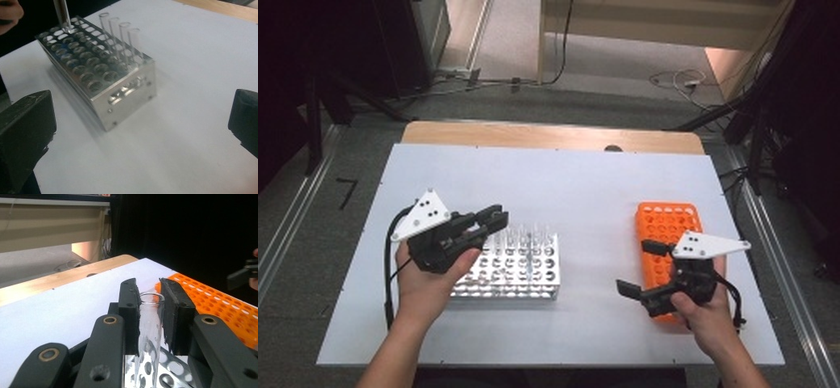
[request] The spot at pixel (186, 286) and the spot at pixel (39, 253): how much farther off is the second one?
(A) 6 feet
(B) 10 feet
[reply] (A) 6 feet
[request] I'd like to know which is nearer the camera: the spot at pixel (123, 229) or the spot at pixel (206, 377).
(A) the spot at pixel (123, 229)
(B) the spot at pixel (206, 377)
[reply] (B) the spot at pixel (206, 377)
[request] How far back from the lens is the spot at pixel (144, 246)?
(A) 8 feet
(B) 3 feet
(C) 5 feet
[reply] (C) 5 feet
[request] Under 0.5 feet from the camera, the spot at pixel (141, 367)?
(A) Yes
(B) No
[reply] (A) Yes
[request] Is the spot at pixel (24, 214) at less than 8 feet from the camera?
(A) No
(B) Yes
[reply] (B) Yes
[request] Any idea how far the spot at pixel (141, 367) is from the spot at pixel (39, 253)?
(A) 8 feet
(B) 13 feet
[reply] (A) 8 feet
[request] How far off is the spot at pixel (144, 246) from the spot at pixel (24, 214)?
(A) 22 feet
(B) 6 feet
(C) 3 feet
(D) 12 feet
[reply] (C) 3 feet
